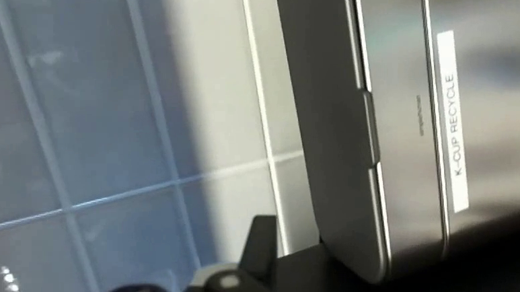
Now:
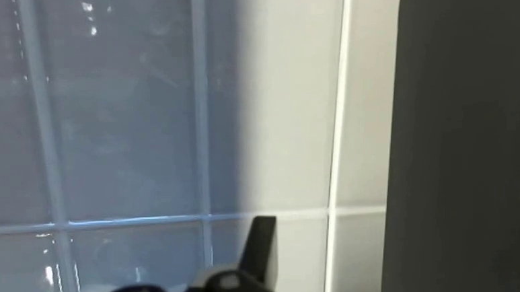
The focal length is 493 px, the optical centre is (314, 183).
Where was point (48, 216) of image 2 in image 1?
[57, 204]
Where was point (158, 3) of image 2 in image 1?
[107, 27]
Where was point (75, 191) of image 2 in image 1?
[73, 180]
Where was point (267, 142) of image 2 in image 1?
[210, 116]
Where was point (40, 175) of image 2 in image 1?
[44, 173]
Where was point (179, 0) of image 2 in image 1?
[122, 22]
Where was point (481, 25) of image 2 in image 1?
[317, 2]
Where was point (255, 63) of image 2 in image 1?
[188, 58]
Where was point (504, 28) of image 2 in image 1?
[326, 1]
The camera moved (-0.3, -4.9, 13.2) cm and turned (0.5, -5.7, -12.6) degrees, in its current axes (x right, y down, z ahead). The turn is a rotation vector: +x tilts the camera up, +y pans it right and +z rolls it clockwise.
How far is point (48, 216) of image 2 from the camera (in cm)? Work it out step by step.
In image 1: (57, 204)
Lens distortion: small
With the camera's turn undone = (57, 204) rotated by (-0.5, 5.7, 12.6) degrees = (117, 158)
Parallax in x = 117 - 48 = 69 px
Pixels from centre = 117 - 314 = -197 px
Depth = (focal length · move right - pixels from centre · move ahead) / parallax = (493 · (-0.3) - (-197) · 13.2) / 69 = (-147.9 - (-2600.4)) / 69 = 2452.5 / 69 = 35.5 cm
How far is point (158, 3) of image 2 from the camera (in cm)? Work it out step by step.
In image 1: (107, 27)
Lens distortion: small
With the camera's turn undone = (107, 27) rotated by (-0.5, 5.7, 12.6) degrees = (199, 2)
Parallax in x = 199 - 158 = 41 px
Pixels from centre = 199 - 314 = -115 px
Depth = (focal length · move right - pixels from centre · move ahead) / parallax = (493 · (-0.3) - (-115) · 13.2) / 41 = (-147.9 - (-1518)) / 41 = 1370.1 / 41 = 33.4 cm
